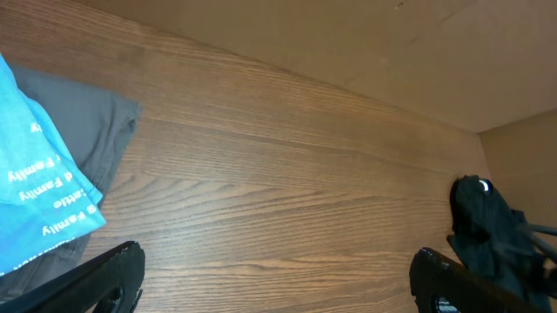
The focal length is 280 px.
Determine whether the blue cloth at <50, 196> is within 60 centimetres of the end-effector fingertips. yes
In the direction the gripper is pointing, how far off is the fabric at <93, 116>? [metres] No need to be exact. 0.23
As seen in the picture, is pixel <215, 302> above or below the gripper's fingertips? below
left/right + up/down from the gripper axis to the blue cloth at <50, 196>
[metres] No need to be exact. left 0.22; down 0.08
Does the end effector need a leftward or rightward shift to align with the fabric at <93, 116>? left
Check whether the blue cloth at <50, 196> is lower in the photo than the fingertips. no
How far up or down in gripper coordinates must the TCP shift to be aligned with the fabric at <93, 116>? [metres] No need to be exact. down 0.02
